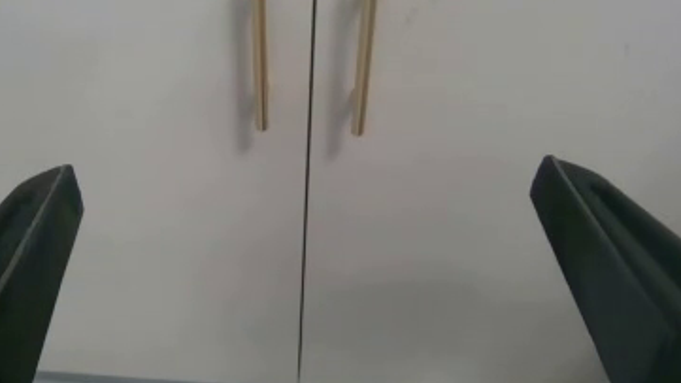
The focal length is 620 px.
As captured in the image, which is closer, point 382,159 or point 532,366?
point 382,159

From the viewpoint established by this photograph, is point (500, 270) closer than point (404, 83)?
No

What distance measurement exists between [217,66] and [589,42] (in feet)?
0.880

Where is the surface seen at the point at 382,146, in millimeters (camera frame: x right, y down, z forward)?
(33, -37, 518)

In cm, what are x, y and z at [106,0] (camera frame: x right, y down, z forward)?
(-16.8, -13.7, 42.4)

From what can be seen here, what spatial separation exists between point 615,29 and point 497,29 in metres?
0.081

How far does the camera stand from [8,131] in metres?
0.501

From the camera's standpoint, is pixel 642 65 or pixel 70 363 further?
pixel 70 363

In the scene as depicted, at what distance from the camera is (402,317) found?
67.7cm

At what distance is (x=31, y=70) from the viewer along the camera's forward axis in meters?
0.462

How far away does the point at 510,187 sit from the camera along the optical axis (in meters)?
0.550

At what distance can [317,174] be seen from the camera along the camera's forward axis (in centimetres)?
53.8

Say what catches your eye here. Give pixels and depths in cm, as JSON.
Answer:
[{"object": "cabinet doors", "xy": [297, 140], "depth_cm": 51.2}]

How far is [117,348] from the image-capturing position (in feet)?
2.354

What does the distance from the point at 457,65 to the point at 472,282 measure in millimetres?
256

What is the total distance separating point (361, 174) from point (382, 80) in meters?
0.096

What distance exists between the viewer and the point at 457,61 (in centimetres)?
46.4

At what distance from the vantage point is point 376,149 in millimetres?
521
